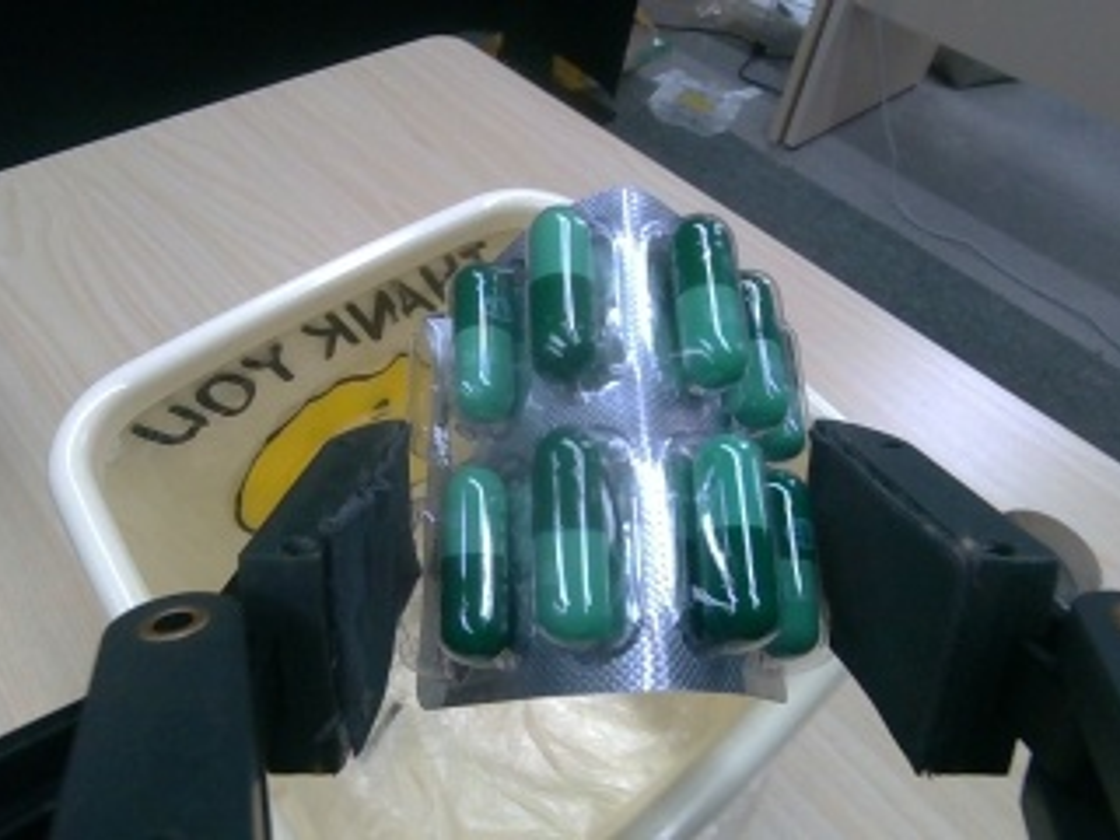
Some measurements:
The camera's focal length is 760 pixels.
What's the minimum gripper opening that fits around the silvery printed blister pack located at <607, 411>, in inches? About 1.9 inches, judging by the image.
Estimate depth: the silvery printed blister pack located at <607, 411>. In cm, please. It's about 8.9 centimeters away.
